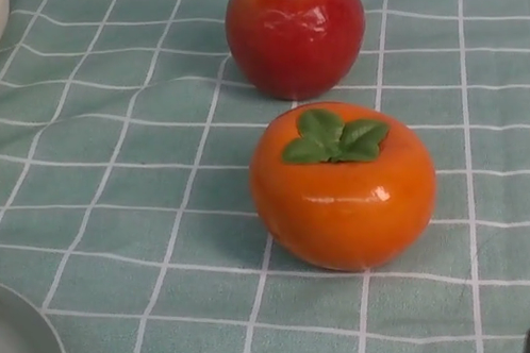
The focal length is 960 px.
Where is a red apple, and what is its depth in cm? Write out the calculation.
Position in the image: (295, 6)
Endpoints: (229, 50), (361, 1)
Size in the image = √((361 − 229)² + (50 − 1)²) = 141 px
True size ≈ 7.8 cm
Distance = focal length × true size / size in the image = 960 × 7.8 / 141 = 53.1 cm
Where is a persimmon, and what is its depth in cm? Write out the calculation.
Position in the image: (342, 166)
Endpoints: (251, 160), (431, 214)
Size in the image = √((431 − 251)² + (214 − 160)²) = 188 px
True size ≈ 8.3 cm
Distance = focal length × true size / size in the image = 960 × 8.3 / 188 = 42.4 cm
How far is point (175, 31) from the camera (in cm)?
65.4
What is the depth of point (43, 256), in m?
0.472
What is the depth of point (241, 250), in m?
0.467
